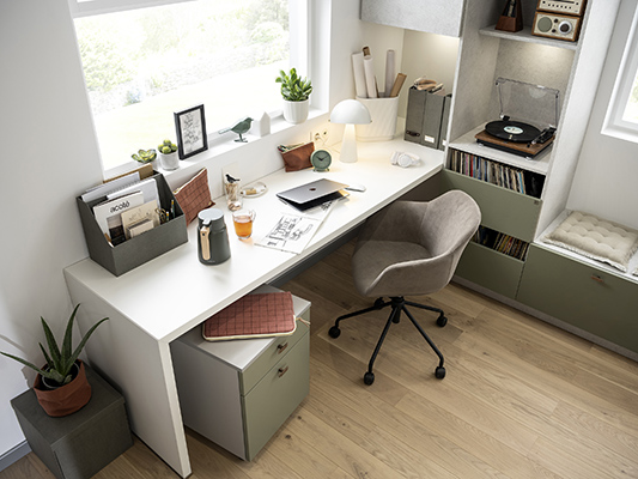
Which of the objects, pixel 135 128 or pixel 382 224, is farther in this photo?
pixel 382 224

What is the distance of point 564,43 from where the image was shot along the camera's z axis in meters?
2.43

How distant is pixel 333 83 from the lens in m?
3.04

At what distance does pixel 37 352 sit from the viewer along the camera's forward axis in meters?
2.20

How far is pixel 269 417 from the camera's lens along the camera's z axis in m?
2.26

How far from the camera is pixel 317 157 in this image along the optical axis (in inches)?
113

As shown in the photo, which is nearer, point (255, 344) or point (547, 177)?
point (255, 344)

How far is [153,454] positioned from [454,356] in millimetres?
1500

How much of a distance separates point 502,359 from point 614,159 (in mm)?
1211

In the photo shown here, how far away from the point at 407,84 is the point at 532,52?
770 millimetres

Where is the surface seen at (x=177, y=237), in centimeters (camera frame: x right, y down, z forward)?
(-58, -1, 225)

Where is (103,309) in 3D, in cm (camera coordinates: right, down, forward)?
(-80, 26, 205)

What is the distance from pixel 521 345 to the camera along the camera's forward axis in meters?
2.89

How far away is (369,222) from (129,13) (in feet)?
4.76

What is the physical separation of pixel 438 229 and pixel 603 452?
121 centimetres

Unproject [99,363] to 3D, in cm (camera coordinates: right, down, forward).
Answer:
(-91, 51, 230)

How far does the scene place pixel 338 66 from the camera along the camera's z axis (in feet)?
9.92

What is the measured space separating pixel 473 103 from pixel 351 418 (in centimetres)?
181

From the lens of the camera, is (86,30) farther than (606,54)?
No

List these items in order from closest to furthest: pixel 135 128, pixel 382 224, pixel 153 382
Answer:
1. pixel 153 382
2. pixel 135 128
3. pixel 382 224

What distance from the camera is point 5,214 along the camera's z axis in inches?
75.3

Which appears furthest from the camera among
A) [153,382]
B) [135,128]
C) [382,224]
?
[382,224]

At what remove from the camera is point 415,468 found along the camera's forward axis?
2257 millimetres
